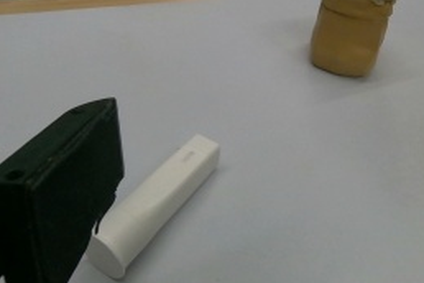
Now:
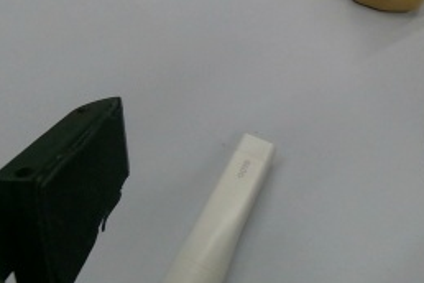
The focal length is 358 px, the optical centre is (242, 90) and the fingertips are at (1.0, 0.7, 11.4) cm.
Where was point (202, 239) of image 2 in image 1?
[140, 202]
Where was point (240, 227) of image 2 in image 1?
[175, 206]
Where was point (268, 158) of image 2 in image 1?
[212, 154]
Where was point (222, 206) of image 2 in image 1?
[163, 180]
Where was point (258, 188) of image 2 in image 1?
[200, 179]
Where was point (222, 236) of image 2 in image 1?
[158, 204]
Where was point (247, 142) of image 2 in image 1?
[196, 139]
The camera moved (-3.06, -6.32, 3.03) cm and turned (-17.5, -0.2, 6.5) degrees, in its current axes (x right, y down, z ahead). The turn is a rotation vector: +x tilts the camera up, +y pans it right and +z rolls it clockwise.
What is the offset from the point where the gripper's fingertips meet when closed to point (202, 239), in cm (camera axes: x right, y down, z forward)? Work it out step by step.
In image 1: (140, 202)
Lens distortion: small
Corrected for the turn = (140, 202) rotated by (17.5, 0.2, -6.5) degrees = (153, 99)
Disparity in y = 99 − 239 = -140 px
Pixels from centre = 99 − 90 = 9 px
Depth = (focal length × move down − pixels from centre × move ahead) ÷ disparity = (358 × (-6.32) − 9 × 3.03) ÷ (-140) = (-2262.56 − 27.27) ÷ (-140) = -2289.83 ÷ (-140) = 16.4 cm
Right of the camera = (x − centre x) × depth ÷ focal length = (202 − 242) × 16.4 ÷ 358 = -1.8 cm
Down from the camera = (y − centre y) × depth ÷ focal length = (239 − 90) × 16.4 ÷ 358 = 6.8 cm
Offset = (right, down, depth) − fingertips = (-1.8, 6.8, 16.4) − (1.0, 0.7, 11.4) = (-2.8, 6.1, 5.0) cm
Between the fingers? no
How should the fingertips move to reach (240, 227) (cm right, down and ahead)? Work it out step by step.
In image 1: (175, 206)
Lens distortion: small
Corrected for the turn = (175, 206) rotated by (17.5, 0.2, -6.5) degrees = (187, 99)
Disparity in y = 99 − 227 = -128 px
Pixels from centre = 99 − 90 = 9 px
Depth = (focal length × move down − pixels from centre × move ahead) ÷ disparity = (358 × (-6.32) − 9 × 3.03) ÷ (-128) = (-2262.56 − 27.27) ÷ (-128) = -2289.83 ÷ (-128) = 17.9 cm
Right of the camera = (x − centre x) × depth ÷ focal length = (240 − 242) × 17.9 ÷ 358 = -0.1 cm
Down from the camera = (y − centre y) × depth ÷ focal length = (227 − 90) × 17.9 ÷ 358 = 6.8 cm
Offset = (right, down, depth) − fingertips = (-0.1, 6.8, 17.9) − (1.0, 0.7, 11.4) = (-1.1, 6.1, 6.5) cm
Between the fingers? no
